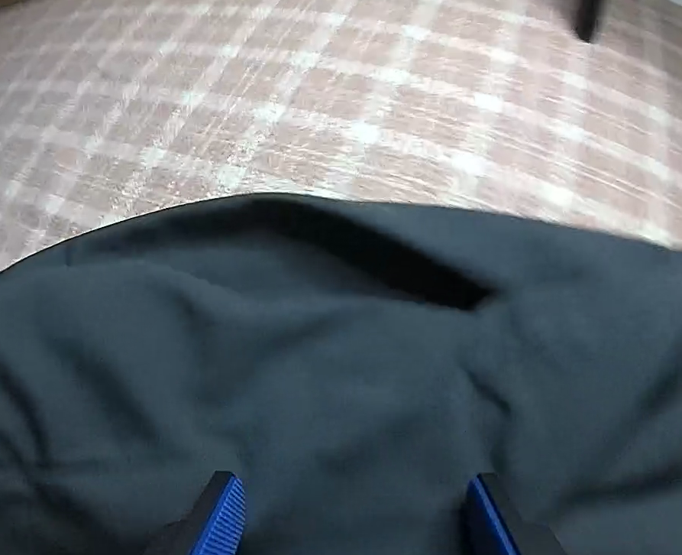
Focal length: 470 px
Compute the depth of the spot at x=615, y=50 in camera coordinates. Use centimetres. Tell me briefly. Its depth is about 20.0 centimeters.
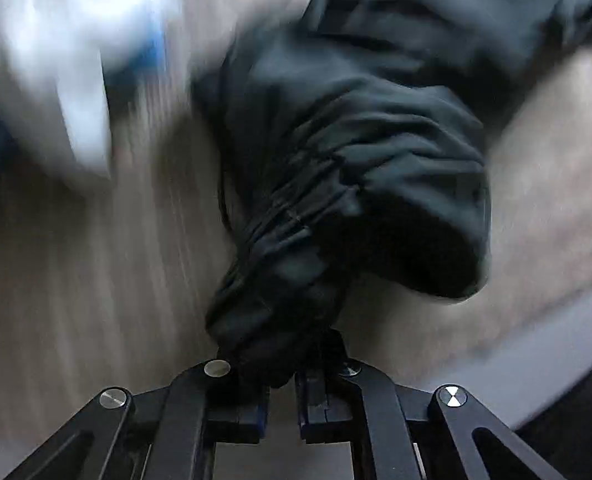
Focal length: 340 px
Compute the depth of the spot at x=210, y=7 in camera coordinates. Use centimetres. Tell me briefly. Its depth is about 28.5 centimeters.
